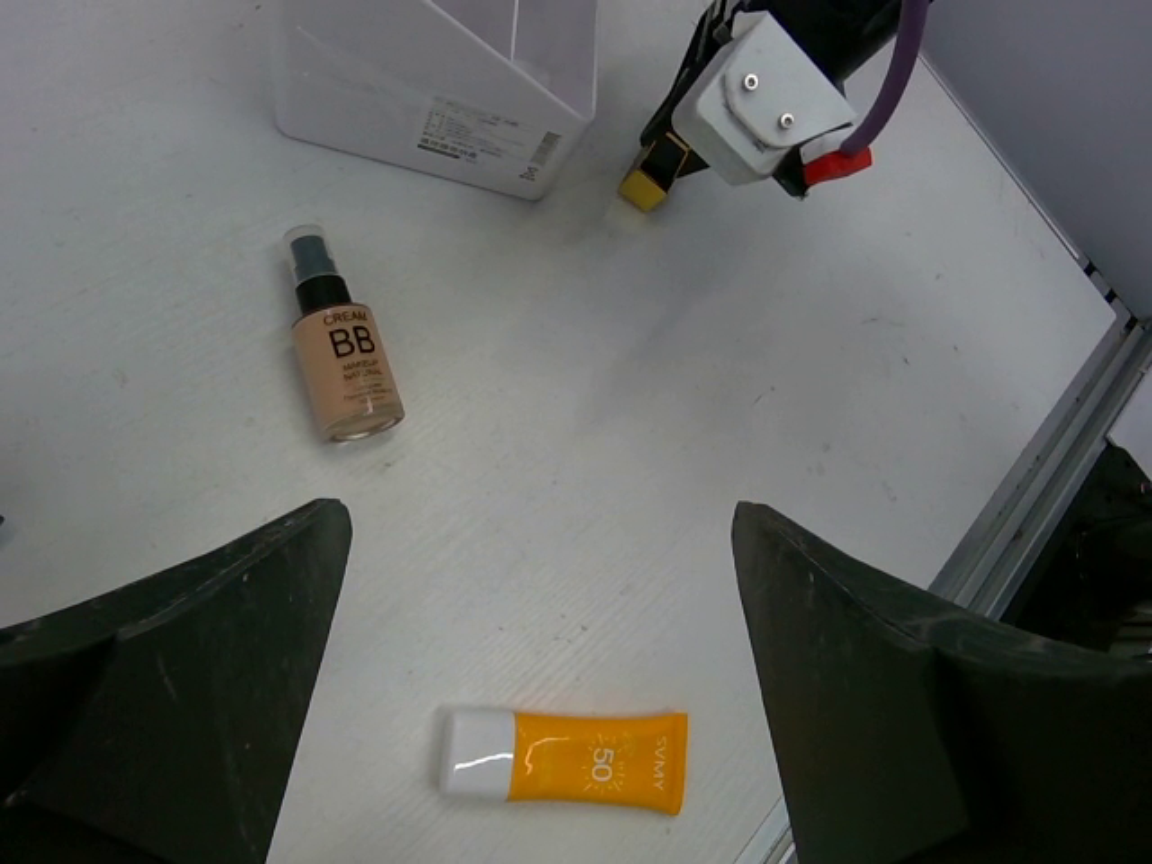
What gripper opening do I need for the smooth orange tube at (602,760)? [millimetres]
Just about 35 mm.

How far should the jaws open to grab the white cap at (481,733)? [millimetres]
30 mm or so.

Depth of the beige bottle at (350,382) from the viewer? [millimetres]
The depth is 295 mm.

